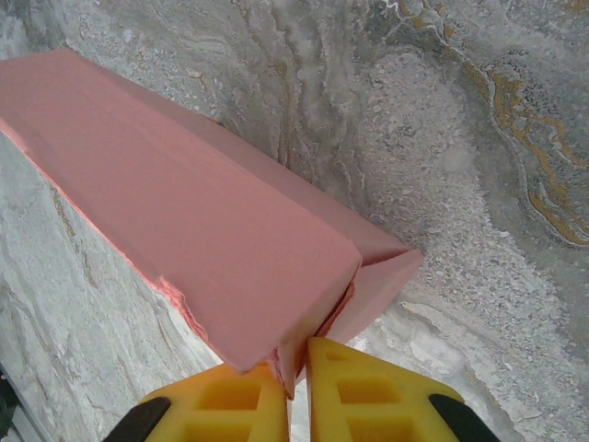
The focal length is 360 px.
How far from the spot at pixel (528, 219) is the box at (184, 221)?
Best guess: 0.14 m.
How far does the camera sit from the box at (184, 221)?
About 0.09 m.
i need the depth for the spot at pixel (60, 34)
Close to 0.33 m.
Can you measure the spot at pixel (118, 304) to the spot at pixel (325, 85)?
It comes to 0.23 m.
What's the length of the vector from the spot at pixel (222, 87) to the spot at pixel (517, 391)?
That's roughly 0.23 m.
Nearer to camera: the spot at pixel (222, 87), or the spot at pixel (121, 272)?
The spot at pixel (222, 87) is closest.
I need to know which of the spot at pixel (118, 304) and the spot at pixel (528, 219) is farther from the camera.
It would be the spot at pixel (118, 304).
